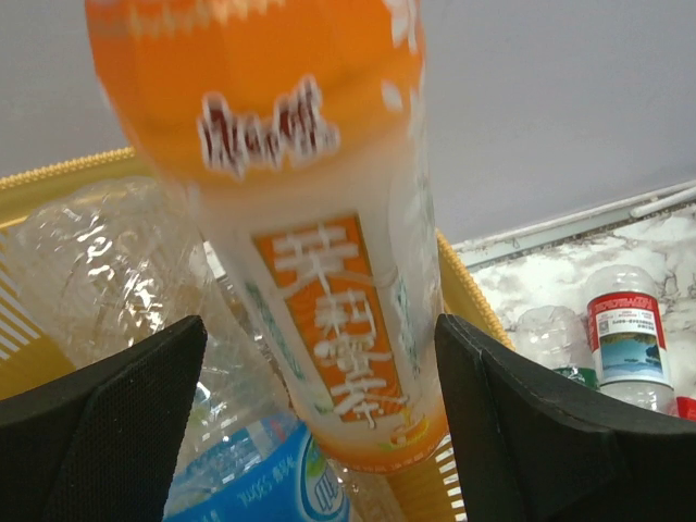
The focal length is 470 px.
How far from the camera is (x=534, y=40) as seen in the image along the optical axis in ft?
1.018

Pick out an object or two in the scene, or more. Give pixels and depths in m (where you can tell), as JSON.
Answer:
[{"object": "crumpled clear bottle", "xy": [99, 257]}, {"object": "orange label", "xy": [310, 271]}, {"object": "blue-labelled bottle", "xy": [251, 488], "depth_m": 0.147}]

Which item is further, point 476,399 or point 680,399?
point 680,399

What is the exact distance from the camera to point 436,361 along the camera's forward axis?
0.140 meters

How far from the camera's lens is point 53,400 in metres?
0.079

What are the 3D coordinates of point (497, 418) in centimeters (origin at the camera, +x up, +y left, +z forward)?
(-3.2, -3.0, 9.6)

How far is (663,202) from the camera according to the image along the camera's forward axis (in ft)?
1.981

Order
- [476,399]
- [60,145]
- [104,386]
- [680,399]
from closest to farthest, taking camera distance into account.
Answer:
[104,386]
[476,399]
[60,145]
[680,399]

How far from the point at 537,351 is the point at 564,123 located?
20.4cm

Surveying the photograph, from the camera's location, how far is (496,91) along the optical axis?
0.341m

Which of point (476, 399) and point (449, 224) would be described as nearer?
point (476, 399)

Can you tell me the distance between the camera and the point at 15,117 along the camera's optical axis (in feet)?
0.756

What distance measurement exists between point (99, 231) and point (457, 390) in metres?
0.136

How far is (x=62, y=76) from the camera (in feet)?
0.724

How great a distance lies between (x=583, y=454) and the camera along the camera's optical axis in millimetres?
63

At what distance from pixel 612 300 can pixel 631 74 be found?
0.680 ft

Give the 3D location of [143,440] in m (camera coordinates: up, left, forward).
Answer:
(-0.039, 0.045, 0.101)

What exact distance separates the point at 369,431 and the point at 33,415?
0.307 ft
